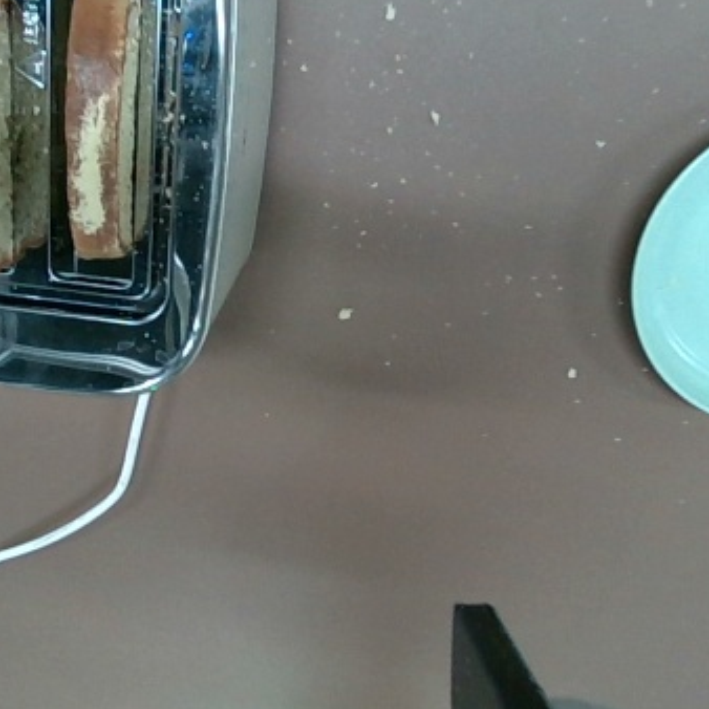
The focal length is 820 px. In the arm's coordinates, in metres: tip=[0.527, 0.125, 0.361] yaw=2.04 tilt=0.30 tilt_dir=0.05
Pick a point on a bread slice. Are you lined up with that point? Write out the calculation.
Bread slice: pixel (108, 143)
Spot straight below the gripper: (322, 209)
Error right in the image: about -0.060 m
Error up in the image: about 0.074 m
Image right, in the arm's axes = (cos(yaw), sin(yaw)) = (cos(2.04), sin(2.04)) = (-0.452, 0.892)
Image up, in the arm's axes = (-sin(yaw), cos(yaw)) = (-0.892, -0.452)
Move = error right * image right + error up * image up = -0.060 * (-0.452, 0.892) + 0.074 * (-0.892, -0.452) = (-0.039, -0.087) m
Goal = tip + move = (0.527, 0.125) + (-0.039, -0.087) = (0.488, 0.038) m
Distance to move = sqrt((-0.039)^2 + (-0.087)^2) = 0.095 m
Lined up (within 0.02 m)? 0.095 >= 0.02, so no
